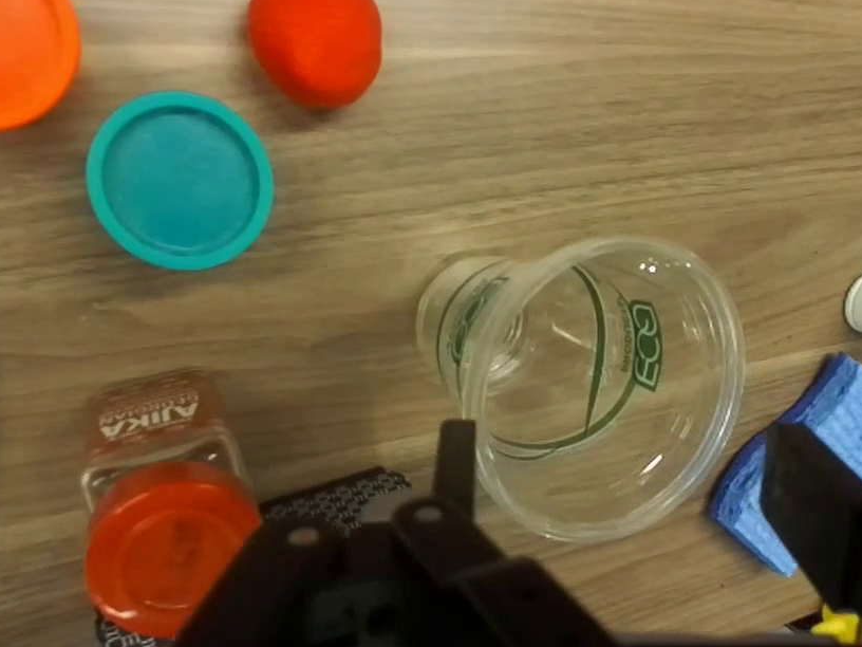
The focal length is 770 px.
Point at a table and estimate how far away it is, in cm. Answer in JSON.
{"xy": [753, 129], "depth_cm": 36.7}
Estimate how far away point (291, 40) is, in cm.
23.8
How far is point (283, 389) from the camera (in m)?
0.307
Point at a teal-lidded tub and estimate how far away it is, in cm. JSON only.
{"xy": [181, 181], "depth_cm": 22.9}
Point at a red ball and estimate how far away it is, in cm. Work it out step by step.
Pixel: (316, 37)
Opposite edges: (248, 41), (381, 41)
Size in the image = 381 - 248 = 133 px
Real size ≈ 4.2 cm
Distance = focal length × real size / size in the image = 770 × 4.2 / 133 = 24.3 cm
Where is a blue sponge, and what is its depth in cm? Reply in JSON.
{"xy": [848, 411], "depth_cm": 40.4}
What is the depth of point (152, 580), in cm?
19.6
